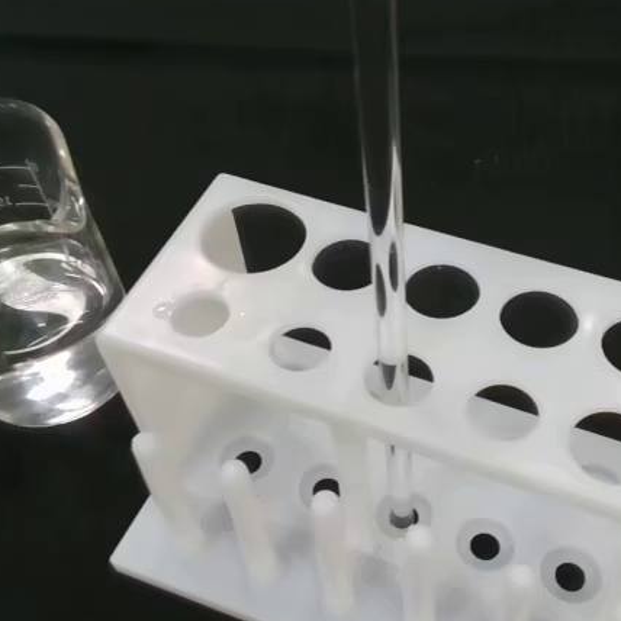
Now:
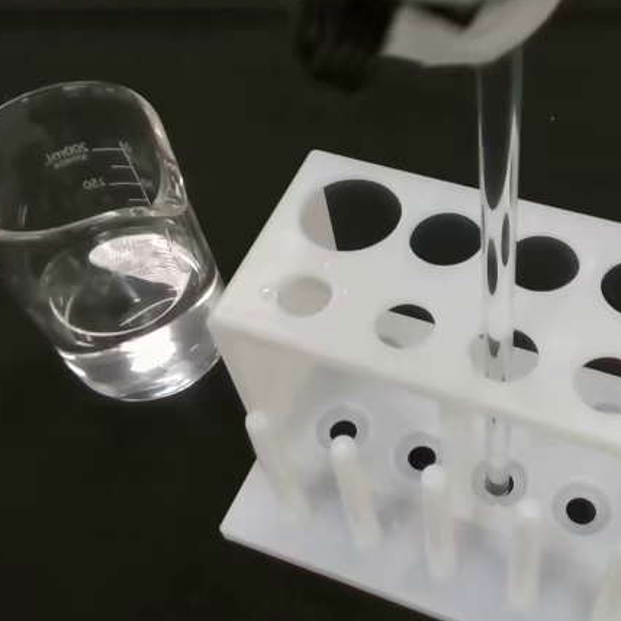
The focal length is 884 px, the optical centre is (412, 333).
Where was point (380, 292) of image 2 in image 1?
[279, 314]
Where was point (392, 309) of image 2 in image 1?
[290, 333]
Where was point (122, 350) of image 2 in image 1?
[22, 374]
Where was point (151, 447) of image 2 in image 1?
[46, 476]
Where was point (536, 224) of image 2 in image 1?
[439, 252]
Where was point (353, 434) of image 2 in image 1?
[255, 464]
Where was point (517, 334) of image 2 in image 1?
[412, 359]
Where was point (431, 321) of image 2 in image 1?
[328, 345]
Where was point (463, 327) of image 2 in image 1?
[361, 352]
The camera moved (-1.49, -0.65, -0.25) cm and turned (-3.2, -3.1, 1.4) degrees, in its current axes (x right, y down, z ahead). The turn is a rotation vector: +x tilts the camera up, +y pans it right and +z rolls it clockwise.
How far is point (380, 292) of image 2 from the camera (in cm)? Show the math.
Match in image 1: (279, 314)
Lens distortion: small
Without the rotation = (279, 314) rotated by (3.2, 3.1, -1.4) degrees = (326, 267)
Parallax in x = 326 − 380 = -54 px
Pixels from centre = 326 − 412 = -86 px
Depth = (focal length × move right − pixels from centre × move ahead) / parallax = (884 × (-1.49) − (-86) × (-0.25)) / (-54) = (-1317.16 − 21.5) / (-54) = -1338.66 / (-54) = 24.8 cm
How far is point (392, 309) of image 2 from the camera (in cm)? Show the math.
Match in image 1: (290, 333)
Lens distortion: small
Without the rotation = (290, 333) rotated by (3.2, 3.1, -1.4) degrees = (338, 286)
Parallax in x = 338 − 392 = -54 px
Pixels from centre = 338 − 412 = -74 px
Depth = (focal length × move right − pixels from centre × move ahead) / parallax = (884 × (-1.49) − (-74) × (-0.25)) / (-54) = (-1317.16 − 18.5) / (-54) = -1335.66 / (-54) = 24.7 cm
